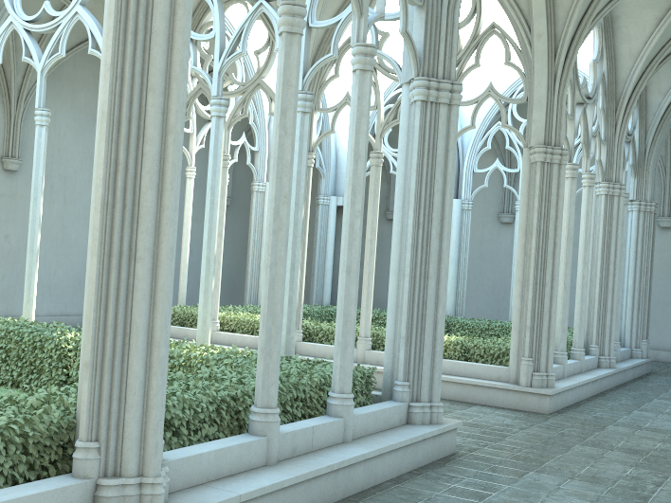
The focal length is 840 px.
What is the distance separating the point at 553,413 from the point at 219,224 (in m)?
7.20

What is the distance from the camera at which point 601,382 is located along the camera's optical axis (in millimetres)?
15998

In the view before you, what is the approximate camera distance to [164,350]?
16.9 ft

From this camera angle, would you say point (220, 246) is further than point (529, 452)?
Yes

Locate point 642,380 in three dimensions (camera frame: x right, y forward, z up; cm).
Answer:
(666, 1875, -281)

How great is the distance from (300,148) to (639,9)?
9.16 m

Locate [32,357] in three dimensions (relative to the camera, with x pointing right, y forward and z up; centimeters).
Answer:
(-397, 1079, -139)

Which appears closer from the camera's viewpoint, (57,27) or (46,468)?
(46,468)

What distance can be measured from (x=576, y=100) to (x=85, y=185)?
12.6 metres

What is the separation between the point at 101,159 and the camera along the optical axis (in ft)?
16.5

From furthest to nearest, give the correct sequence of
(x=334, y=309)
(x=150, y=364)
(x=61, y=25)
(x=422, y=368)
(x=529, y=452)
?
(x=334, y=309) → (x=61, y=25) → (x=529, y=452) → (x=422, y=368) → (x=150, y=364)

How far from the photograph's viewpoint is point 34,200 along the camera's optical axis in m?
12.3

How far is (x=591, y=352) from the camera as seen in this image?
17080 mm

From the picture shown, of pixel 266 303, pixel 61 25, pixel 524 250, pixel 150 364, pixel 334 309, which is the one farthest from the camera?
pixel 334 309

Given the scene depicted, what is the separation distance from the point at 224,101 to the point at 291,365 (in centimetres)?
374

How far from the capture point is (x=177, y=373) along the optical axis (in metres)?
7.21

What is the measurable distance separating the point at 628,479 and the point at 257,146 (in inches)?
563

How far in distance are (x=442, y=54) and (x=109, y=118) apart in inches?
199

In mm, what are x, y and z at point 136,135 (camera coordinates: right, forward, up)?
(-1224, 5124, 713)

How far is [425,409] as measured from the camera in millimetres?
9074

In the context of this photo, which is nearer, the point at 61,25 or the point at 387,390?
the point at 387,390

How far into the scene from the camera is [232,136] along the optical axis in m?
26.4

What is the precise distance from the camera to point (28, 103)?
19686 mm
